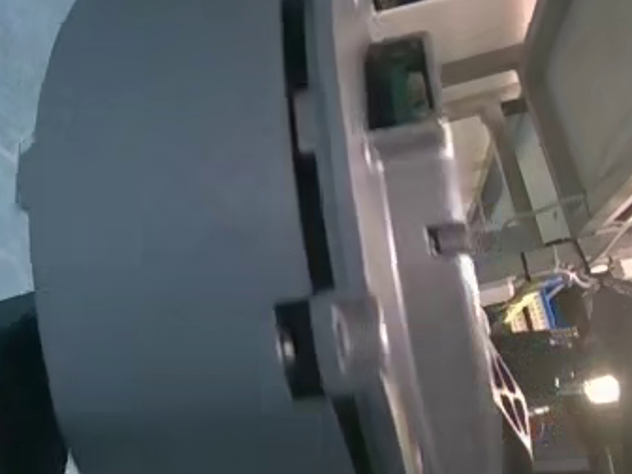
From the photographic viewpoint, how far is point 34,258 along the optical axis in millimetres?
70

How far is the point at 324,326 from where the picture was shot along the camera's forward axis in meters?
0.063

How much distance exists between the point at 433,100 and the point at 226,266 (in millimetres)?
27

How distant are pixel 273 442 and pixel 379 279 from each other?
1.7cm

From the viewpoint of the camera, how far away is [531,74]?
97.9cm

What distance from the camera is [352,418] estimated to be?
0.064 m

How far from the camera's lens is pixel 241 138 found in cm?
6.8

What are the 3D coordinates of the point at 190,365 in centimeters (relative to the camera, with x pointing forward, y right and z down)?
(6.5, -1.1, 1.2)

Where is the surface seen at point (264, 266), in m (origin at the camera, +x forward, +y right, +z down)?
(0.065, -0.005, 0.003)

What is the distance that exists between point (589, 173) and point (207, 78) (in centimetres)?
91.6

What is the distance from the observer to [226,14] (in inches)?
2.91

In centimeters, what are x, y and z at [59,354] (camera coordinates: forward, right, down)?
(6.8, -2.4, 1.1)

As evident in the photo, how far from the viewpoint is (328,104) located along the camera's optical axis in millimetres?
67

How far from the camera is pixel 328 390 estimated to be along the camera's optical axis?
63mm

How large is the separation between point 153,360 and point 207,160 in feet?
0.062

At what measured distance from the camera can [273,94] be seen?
0.068 m

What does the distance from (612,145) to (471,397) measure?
2.727 feet
